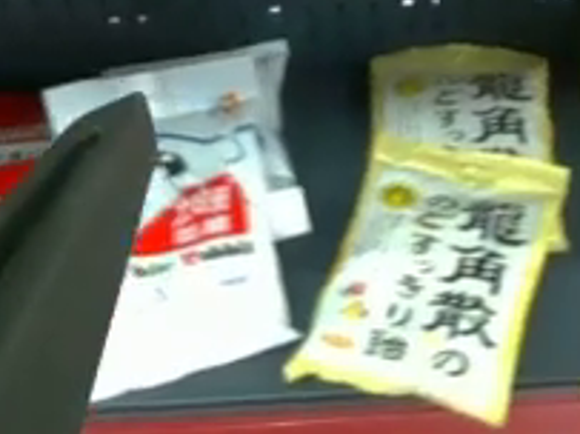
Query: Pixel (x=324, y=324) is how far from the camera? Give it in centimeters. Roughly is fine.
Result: 57 cm
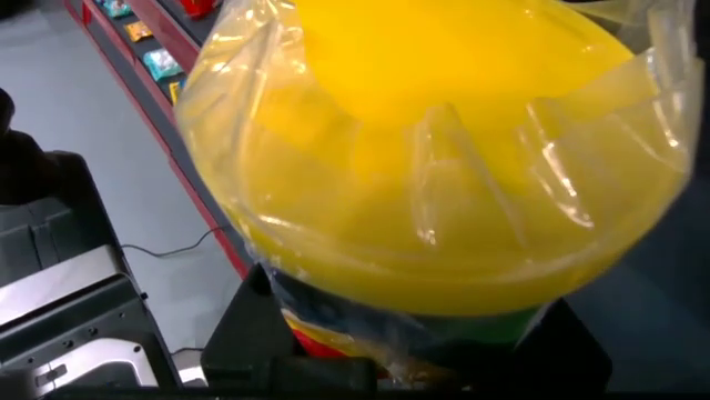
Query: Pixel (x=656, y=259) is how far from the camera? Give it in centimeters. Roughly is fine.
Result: 29 cm
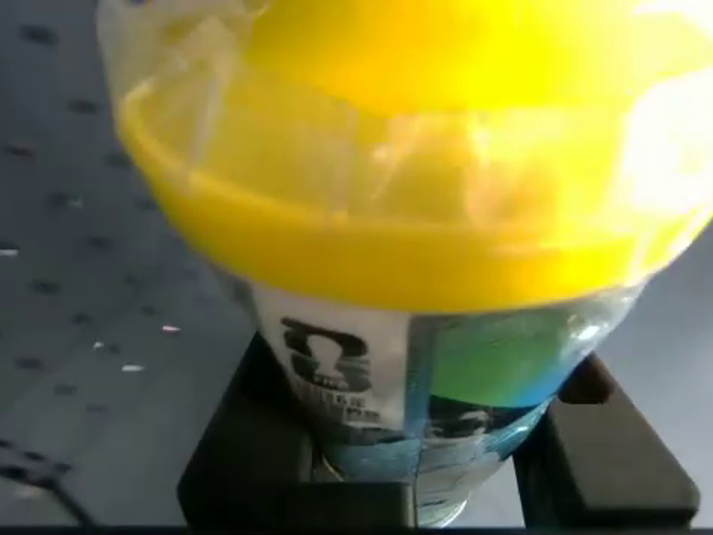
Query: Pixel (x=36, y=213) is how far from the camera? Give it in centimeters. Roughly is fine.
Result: 18 cm
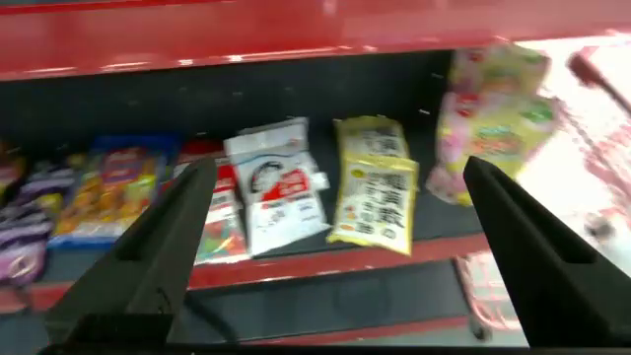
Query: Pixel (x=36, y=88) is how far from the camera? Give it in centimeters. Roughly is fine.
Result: 56 cm
